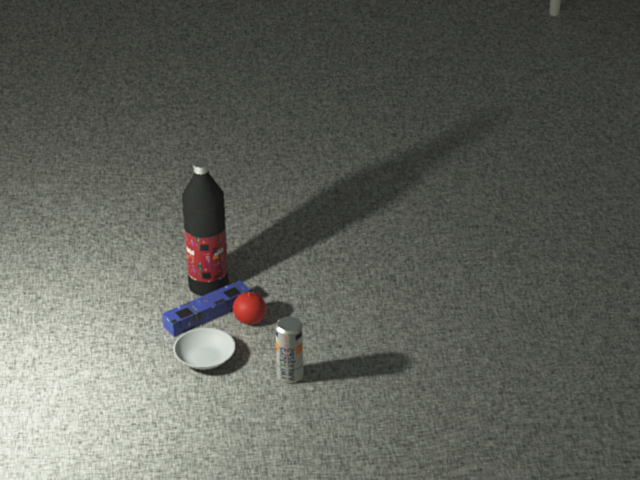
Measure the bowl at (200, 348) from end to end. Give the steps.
Physical size ~ 12.4 cm
Edges: (173, 348), (234, 348)
Apparent size = 234 - 173 = 61 px
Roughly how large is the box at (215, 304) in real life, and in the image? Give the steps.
Physical size ~ 20.0 cm
Edges: (164, 326), (250, 290)
Apparent size = sqrt((250 - 164)**2 + (326 - 290)**2) = 93 px
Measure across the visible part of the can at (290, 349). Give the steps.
Physical size ~ 5.1 cm
Edges: (276, 350), (302, 349)
Apparent size = sqrt((302 - 276)**2 + (350 - 349)**2) = 26 px
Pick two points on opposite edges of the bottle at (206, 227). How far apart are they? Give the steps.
Physical size ~ 8.6 cm
Edges: (184, 229), (225, 226)
Apparent size = sqrt((225 - 184)**2 + (229 - 226)**2) = 41 px
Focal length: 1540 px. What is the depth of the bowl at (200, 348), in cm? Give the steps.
Distance = focal length * physical size / apparent size = 1540 * 12.4 / 61 = 313.0 cm
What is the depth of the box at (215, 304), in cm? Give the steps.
Distance = focal length * physical size / apparent size = 1540 * 20.0 / 93 = 331.2 cm
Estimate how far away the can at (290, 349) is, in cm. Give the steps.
Distance = focal length * physical size / apparent size = 1540 * 5.1 / 26 = 302.1 cm
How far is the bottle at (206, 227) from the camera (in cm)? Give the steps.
Distance = focal length * physical size / apparent size = 1540 * 8.6 / 41 = 323.0 cm
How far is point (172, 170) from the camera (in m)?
3.712
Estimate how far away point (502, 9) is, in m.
4.380
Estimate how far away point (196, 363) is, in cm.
311.9
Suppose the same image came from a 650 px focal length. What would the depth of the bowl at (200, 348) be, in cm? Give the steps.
Distance = focal length * physical size / apparent size = 650 * 12.4 / 61 = 132.1 cm
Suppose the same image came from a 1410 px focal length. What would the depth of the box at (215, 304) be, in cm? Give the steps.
Distance = focal length * physical size / apparent size = 1410 * 20.0 / 93 = 303.2 cm
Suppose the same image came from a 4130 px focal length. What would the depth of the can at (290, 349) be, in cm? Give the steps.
Distance = focal length * physical size / apparent size = 4130 * 5.1 / 26 = 810.1 cm
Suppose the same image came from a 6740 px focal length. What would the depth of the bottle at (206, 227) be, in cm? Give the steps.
Distance = focal length * physical size / apparent size = 6740 * 8.6 / 41 = 1413.8 cm
